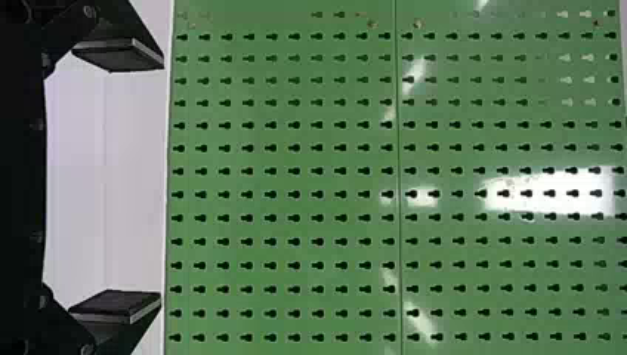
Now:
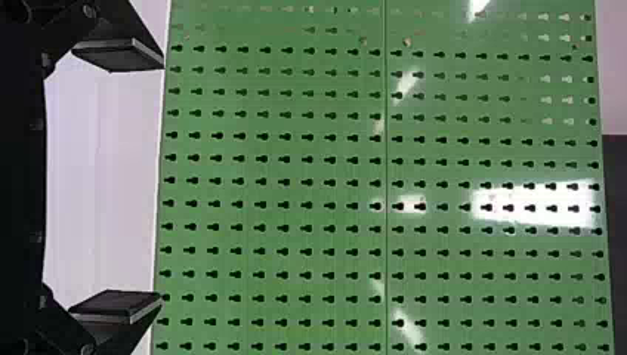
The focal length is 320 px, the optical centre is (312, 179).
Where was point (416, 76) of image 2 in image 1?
[428, 59]
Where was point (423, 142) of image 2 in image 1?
[436, 127]
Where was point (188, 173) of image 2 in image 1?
[197, 164]
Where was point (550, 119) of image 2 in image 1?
[571, 99]
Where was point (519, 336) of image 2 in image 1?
[540, 325]
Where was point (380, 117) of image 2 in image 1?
[391, 103]
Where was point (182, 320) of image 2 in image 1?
[195, 311]
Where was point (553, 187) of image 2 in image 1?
[574, 171]
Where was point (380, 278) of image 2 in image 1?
[394, 268]
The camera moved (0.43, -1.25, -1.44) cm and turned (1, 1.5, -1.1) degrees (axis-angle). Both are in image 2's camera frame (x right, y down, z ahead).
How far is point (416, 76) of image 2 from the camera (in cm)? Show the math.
Match in image 1: (428, 59)
Lens distortion: small
Corrected for the turn = (428, 59) rotated by (-1, -1.5, 1.1) degrees = (420, 69)
Parallax in y = 69 - 76 = -7 px, too small to triangulate
Depth ≈ 73.0 cm
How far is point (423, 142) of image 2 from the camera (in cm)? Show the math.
Match in image 1: (436, 127)
Lens distortion: small
Corrected for the turn = (436, 127) rotated by (-1, -1.5, 1.1) degrees = (427, 135)
Parallax in y = 135 - 142 = -7 px, too small to triangulate
Depth ≈ 71.6 cm
